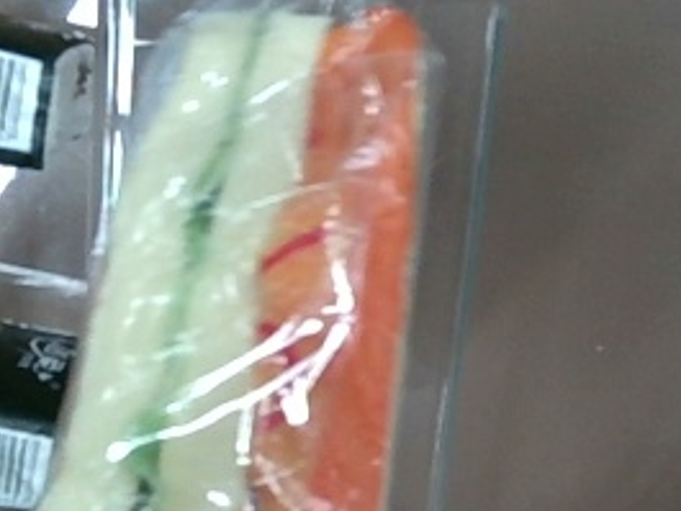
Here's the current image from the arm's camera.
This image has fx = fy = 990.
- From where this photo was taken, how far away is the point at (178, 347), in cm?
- 13.8cm
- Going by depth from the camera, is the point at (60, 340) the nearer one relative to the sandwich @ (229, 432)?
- no
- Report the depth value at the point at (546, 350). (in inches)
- 14.5in
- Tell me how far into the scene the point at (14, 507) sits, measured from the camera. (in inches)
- 8.6in
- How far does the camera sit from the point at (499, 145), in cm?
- 35.1cm
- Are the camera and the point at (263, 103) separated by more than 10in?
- no
